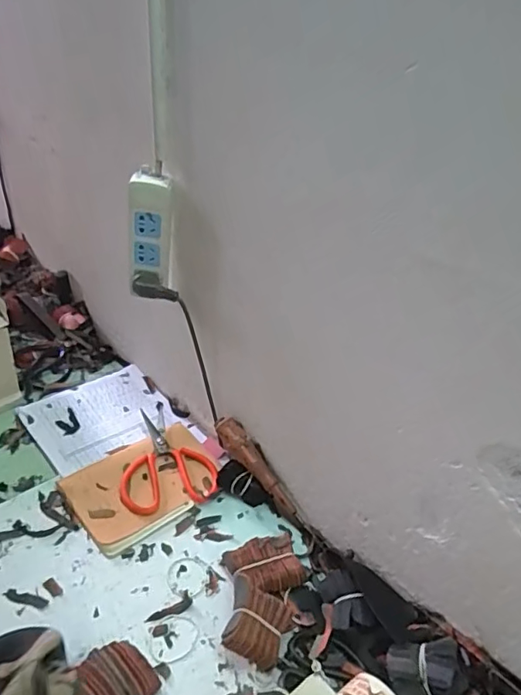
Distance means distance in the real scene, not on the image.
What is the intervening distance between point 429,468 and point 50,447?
548 mm

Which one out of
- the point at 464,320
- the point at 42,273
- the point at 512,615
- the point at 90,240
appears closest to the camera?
the point at 464,320

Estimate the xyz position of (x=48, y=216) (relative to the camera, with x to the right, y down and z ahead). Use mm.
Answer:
(-440, -273, 1097)

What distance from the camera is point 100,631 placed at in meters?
0.58

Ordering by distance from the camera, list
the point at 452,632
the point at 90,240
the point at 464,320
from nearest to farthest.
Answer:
the point at 464,320 → the point at 452,632 → the point at 90,240

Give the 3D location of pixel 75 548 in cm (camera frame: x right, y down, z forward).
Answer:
(-23.0, 25.0, 65.3)

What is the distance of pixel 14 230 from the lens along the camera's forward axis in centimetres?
112.1

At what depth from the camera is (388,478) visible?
571mm

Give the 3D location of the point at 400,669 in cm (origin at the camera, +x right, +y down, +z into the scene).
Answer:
(14.2, 32.4, 52.8)

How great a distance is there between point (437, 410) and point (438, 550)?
0.16 m

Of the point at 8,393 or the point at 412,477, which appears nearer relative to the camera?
the point at 412,477

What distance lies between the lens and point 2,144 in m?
0.97

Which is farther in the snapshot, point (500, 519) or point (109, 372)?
point (109, 372)

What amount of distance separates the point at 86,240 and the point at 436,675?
3.379ft

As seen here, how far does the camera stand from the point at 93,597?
0.61 meters

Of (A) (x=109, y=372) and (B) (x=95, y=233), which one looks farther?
(B) (x=95, y=233)

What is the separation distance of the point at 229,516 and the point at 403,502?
257 millimetres

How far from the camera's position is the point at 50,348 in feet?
3.13

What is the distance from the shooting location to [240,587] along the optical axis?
594 mm

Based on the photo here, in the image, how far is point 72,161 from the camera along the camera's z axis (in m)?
0.96

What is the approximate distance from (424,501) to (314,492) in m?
0.17

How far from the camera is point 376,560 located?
24.93 inches

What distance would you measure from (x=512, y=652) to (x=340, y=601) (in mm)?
180
